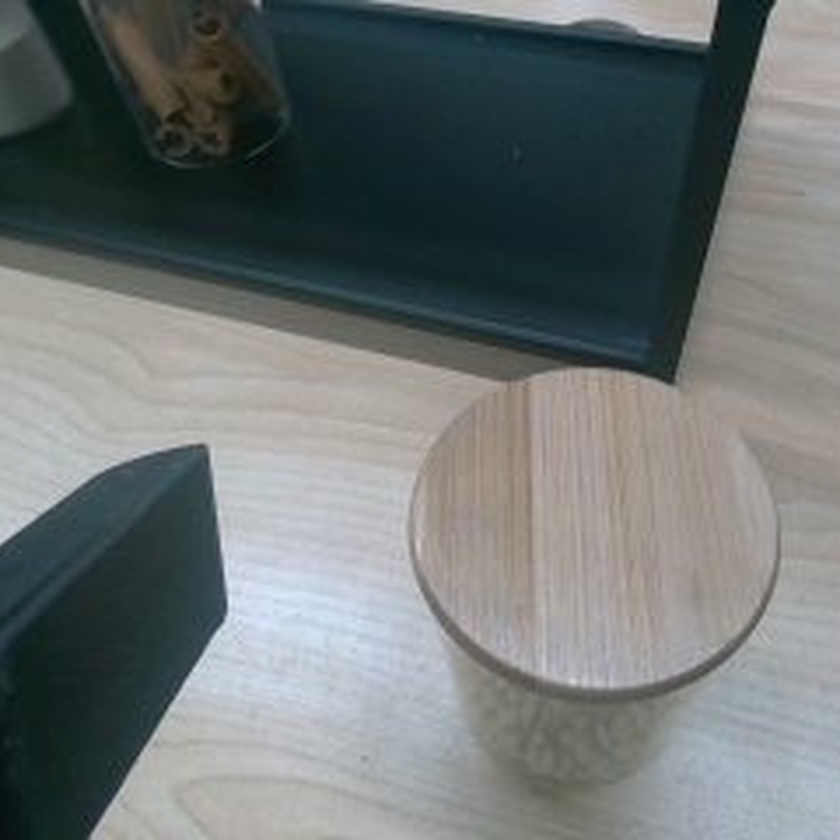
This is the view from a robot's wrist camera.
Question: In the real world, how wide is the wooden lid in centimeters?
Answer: 6.5

